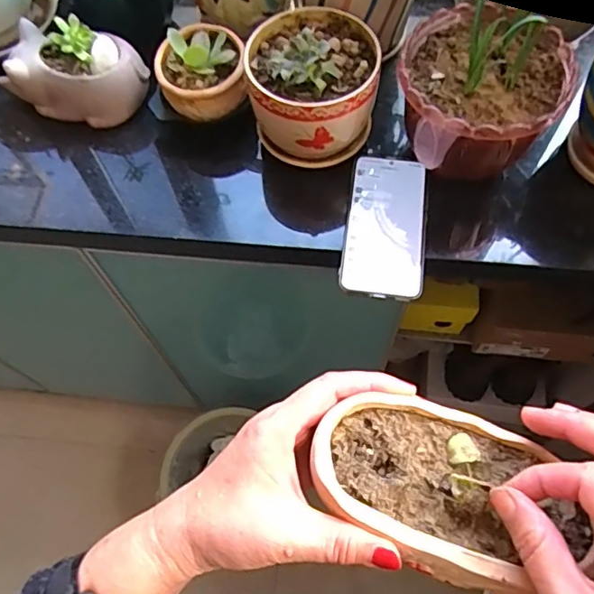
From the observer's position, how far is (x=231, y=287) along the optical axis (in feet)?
4.097

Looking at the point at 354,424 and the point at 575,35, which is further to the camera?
the point at 575,35

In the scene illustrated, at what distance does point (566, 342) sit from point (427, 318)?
20.2 centimetres

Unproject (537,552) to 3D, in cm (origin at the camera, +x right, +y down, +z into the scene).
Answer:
(10.3, 10.9, 23.9)

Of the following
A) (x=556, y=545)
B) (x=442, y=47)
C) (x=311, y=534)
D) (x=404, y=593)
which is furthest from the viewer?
(x=404, y=593)

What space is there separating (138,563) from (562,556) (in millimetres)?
202

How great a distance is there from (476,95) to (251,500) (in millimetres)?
374

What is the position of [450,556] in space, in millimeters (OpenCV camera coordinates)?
(72, 121, 261)

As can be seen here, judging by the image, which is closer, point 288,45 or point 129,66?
point 288,45

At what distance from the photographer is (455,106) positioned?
0.471m

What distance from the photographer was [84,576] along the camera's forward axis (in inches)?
11.48

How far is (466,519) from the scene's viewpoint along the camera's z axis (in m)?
0.274

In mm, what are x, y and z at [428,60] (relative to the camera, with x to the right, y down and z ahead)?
(116, -208, 493)

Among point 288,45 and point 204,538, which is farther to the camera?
point 288,45

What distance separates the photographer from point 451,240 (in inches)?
23.67

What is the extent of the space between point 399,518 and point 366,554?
24mm

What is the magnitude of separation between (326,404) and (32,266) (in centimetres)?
123.1

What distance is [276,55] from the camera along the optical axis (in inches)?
19.55

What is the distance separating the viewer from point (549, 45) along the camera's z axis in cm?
48.3

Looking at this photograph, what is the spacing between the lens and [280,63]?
1.620 ft

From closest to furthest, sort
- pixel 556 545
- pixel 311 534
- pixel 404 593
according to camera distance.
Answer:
pixel 556 545 < pixel 311 534 < pixel 404 593

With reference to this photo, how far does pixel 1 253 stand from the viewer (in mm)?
1273

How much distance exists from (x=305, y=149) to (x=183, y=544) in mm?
370
